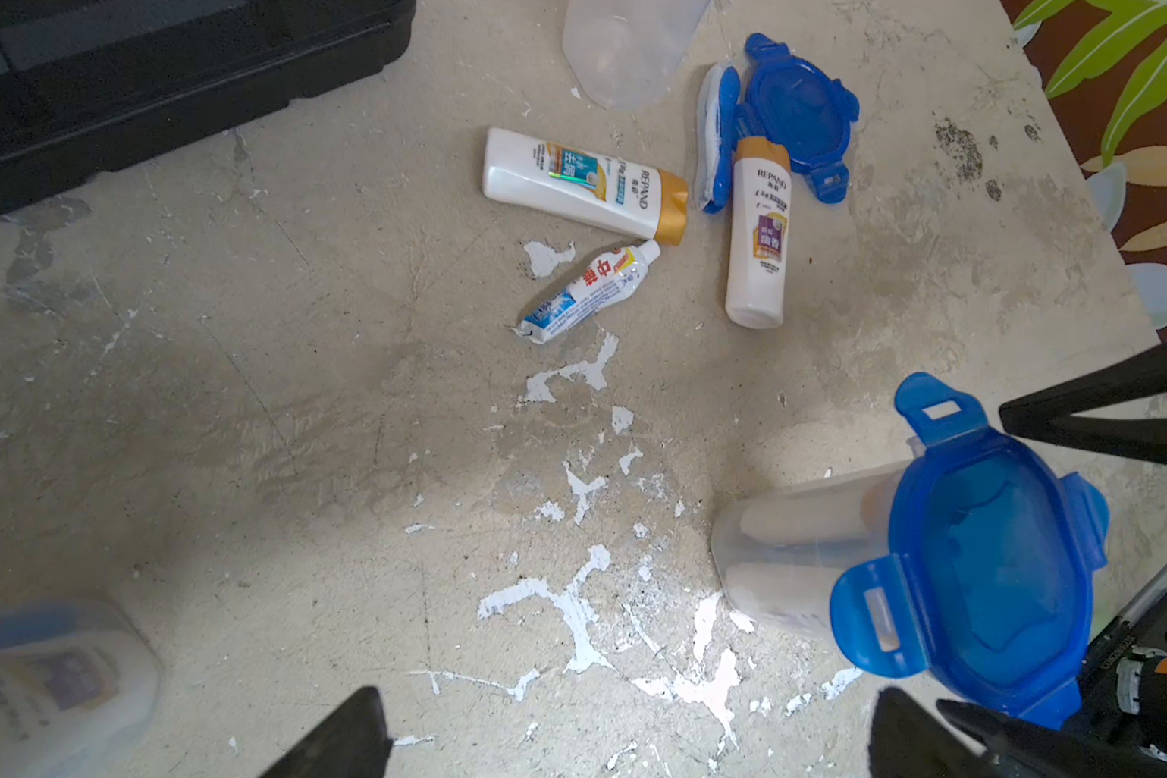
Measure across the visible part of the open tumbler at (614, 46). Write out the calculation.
Physical size ≈ 7.9 cm
Edge pixels: (562, 46), (689, 46)
Size in pixels = 689 - 562 = 127 px
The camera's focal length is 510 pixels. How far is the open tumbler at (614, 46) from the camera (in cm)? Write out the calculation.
Distance from the camera = focal length * physical size / size in pixels = 510 * 7.9 / 127 = 31.7 cm
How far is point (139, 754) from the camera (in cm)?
20.1
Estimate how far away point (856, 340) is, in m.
0.36
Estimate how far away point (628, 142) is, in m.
0.33
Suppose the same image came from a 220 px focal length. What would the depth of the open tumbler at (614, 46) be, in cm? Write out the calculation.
Distance from the camera = focal length * physical size / size in pixels = 220 * 7.9 / 127 = 13.7 cm
